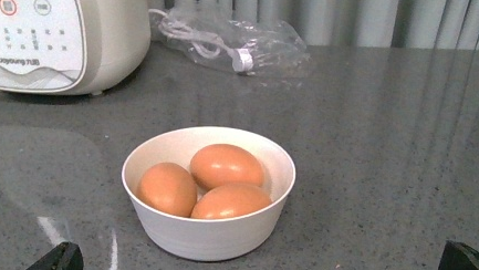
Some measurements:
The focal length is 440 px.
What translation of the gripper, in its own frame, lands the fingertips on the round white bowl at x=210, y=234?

Left 1.2 cm, down 10.1 cm, forward 12.8 cm.

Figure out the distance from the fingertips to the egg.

About 22.1 cm.

